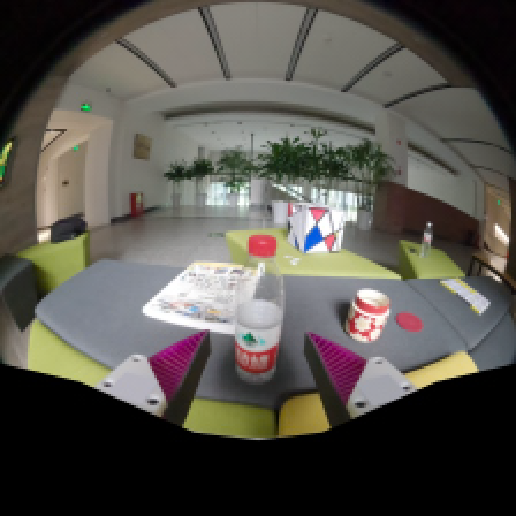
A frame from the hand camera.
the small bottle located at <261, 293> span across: 0.055 m.
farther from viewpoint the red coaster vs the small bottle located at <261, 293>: The red coaster.
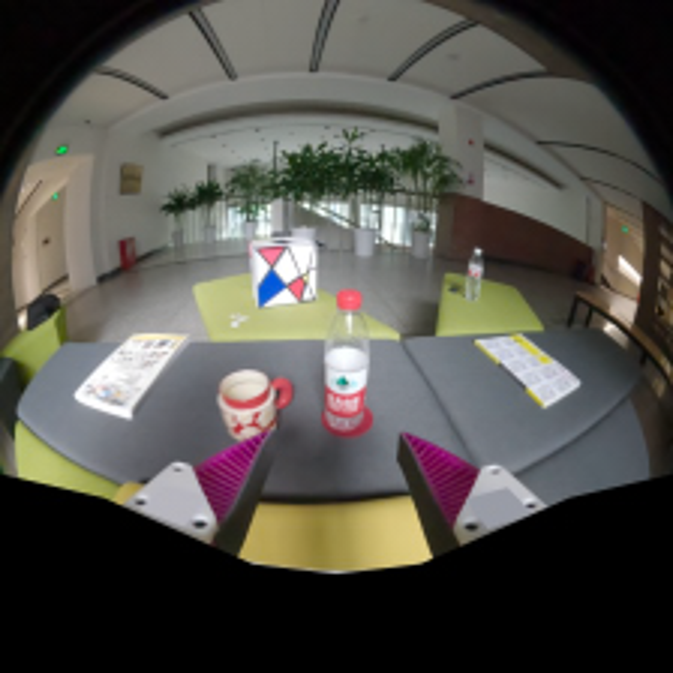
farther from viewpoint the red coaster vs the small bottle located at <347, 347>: The red coaster.
